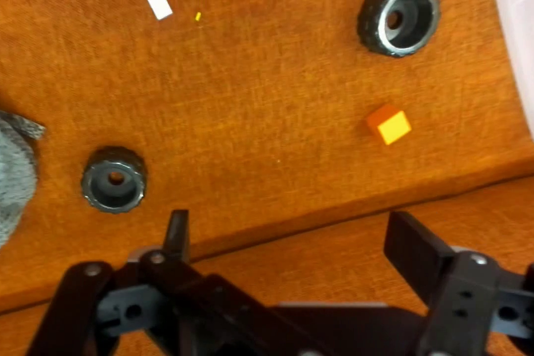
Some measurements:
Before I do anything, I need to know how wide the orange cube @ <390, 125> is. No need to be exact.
3 cm
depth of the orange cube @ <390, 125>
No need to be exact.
35 cm
